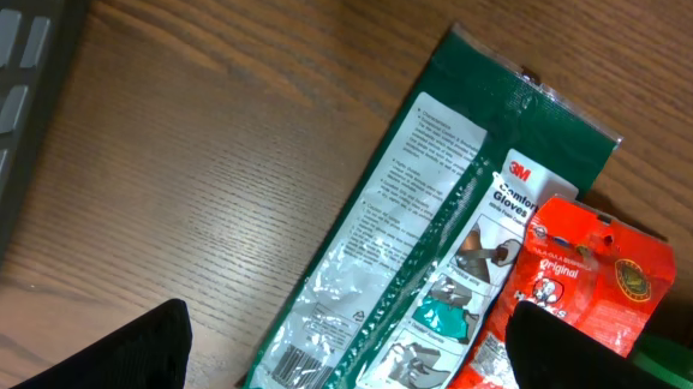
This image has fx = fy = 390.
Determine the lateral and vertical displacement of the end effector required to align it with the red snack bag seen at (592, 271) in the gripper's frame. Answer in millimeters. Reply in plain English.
The alignment correction needed for the red snack bag seen at (592, 271) in the end effector's frame is 159 mm right and 89 mm down.
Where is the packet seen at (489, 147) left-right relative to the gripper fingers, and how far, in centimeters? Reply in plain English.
The side-to-side move that centers the gripper on the packet seen at (489, 147) is 9.2 cm right.
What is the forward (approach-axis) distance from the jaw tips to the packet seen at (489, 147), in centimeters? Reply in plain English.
The forward distance from the fingertips along the gripper's axis to the packet seen at (489, 147) is 16.5 cm.
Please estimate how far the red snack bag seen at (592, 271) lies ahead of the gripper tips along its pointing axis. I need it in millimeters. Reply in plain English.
The along-axis distance from the fingertips to the red snack bag seen at (592, 271) works out to 129 mm.
